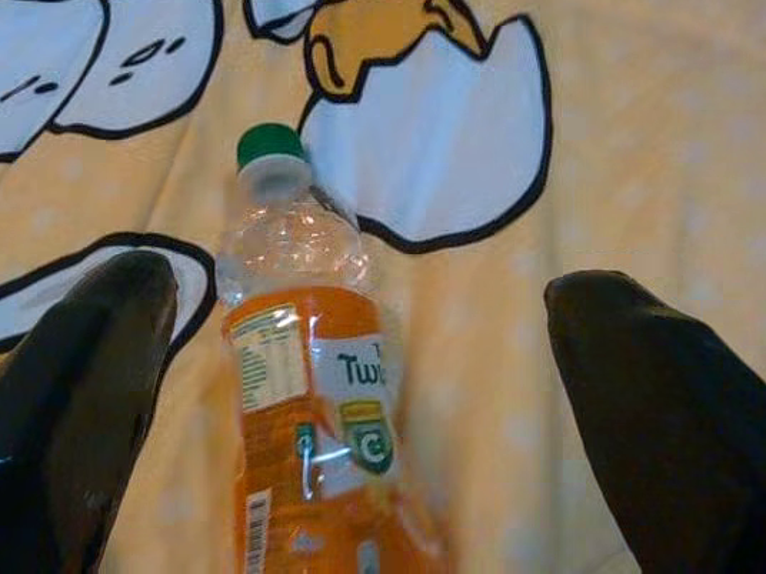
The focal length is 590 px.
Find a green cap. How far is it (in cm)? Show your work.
Position in the image: (265, 139)
Endpoints: (238, 148), (299, 139)
Size in the image = sqrt((299 - 238)^2 + (148 - 139)^2) = 62 px
True size: about 2.6 cm
Distance from the camera = focal length * true size / size in the image = 590 * 2.6 / 62 = 24.7 cm
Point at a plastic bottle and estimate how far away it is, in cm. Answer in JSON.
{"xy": [326, 501], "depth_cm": 15.4}
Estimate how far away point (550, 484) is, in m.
0.172
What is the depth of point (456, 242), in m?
0.219
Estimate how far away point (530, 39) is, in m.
0.275
